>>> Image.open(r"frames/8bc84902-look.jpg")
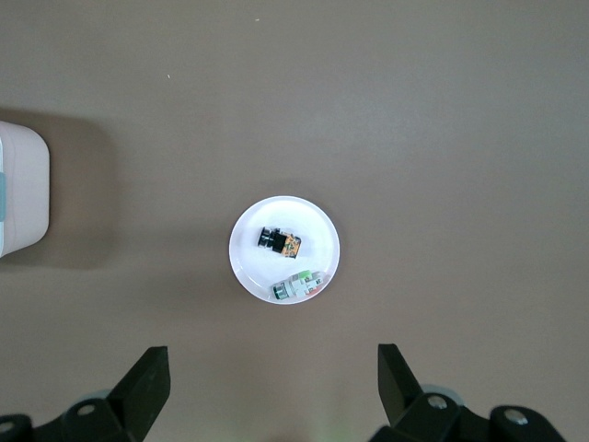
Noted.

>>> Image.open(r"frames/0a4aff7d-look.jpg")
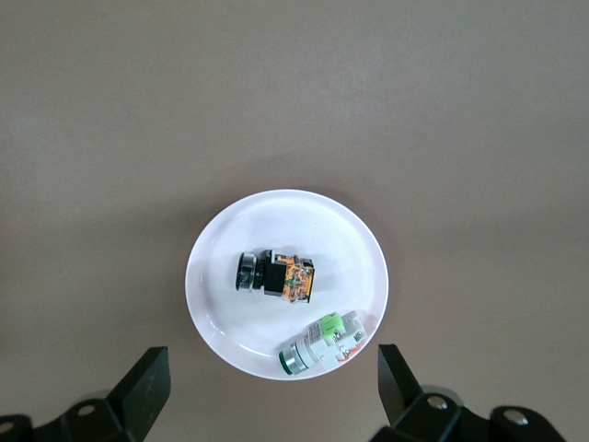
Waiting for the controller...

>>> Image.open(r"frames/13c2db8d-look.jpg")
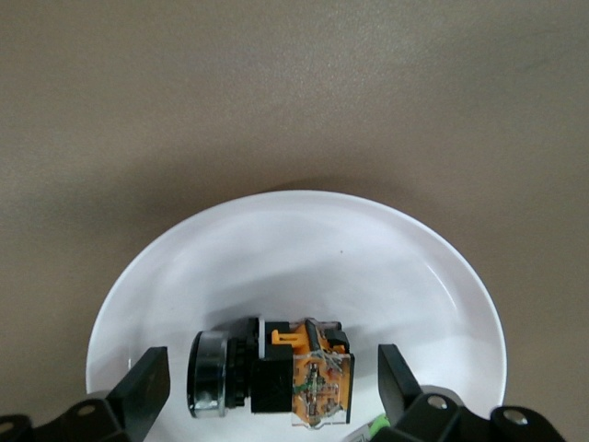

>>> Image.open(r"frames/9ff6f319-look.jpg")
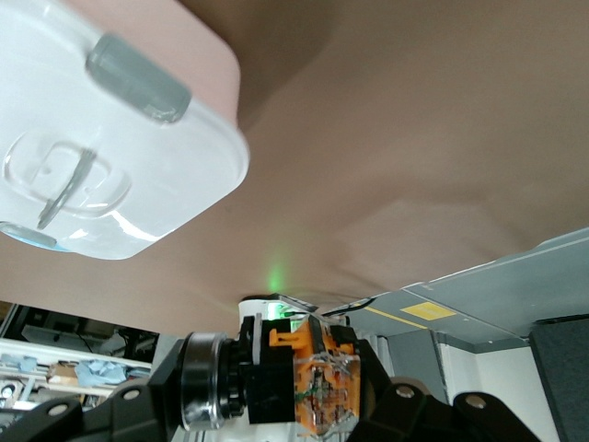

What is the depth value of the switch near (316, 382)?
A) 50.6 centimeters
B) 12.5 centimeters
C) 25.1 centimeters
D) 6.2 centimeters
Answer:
B
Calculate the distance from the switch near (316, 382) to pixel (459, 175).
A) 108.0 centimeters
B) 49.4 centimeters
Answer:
B
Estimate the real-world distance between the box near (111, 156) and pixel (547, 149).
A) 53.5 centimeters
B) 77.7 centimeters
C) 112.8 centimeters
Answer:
A
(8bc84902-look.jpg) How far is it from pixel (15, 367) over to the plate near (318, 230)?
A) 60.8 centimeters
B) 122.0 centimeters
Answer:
A
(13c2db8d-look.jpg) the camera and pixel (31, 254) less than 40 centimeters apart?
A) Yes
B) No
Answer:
A
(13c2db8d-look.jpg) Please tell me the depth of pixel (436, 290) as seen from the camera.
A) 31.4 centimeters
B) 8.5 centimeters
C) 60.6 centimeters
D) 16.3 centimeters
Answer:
D
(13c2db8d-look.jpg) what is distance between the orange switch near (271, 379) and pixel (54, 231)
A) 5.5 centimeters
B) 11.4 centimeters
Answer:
B
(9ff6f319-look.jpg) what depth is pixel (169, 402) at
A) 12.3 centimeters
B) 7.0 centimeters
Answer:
A
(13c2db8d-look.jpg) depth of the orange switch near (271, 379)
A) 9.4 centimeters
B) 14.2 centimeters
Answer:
B
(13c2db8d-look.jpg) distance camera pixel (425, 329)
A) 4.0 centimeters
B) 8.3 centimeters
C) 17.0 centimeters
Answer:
C
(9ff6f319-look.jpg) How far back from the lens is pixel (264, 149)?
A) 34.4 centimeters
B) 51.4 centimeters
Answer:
B
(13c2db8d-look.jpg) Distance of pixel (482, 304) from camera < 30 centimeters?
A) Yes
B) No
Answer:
A
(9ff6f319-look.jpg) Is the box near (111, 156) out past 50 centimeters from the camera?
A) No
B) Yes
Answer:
A
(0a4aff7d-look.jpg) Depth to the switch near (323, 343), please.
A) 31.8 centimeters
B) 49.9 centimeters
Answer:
A
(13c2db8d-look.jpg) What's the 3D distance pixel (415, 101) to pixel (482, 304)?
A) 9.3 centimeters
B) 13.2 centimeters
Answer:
A
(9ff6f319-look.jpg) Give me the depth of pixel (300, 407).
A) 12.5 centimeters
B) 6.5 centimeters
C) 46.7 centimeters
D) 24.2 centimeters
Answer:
A
